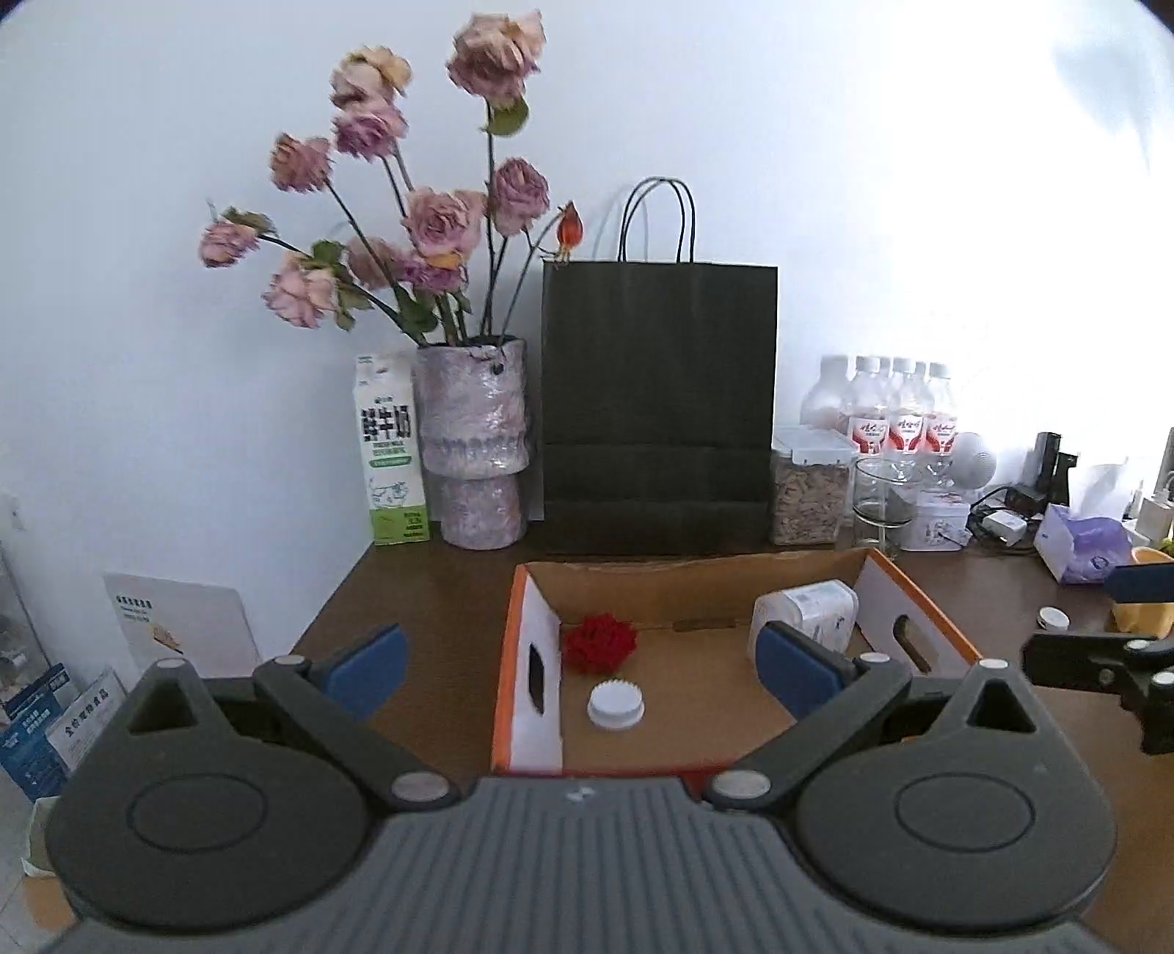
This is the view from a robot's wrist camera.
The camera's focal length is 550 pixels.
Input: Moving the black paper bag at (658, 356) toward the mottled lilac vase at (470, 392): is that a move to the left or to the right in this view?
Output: left
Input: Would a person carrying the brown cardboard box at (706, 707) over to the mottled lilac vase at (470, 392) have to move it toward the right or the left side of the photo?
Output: left
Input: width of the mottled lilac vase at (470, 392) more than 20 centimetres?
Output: nope
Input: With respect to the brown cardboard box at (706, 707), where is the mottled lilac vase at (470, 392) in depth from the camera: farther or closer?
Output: farther
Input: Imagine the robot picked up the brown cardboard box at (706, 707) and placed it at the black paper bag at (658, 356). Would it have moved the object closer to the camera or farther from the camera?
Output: farther
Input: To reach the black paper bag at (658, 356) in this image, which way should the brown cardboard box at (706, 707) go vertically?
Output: up
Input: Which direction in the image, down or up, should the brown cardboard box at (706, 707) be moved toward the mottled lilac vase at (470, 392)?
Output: up
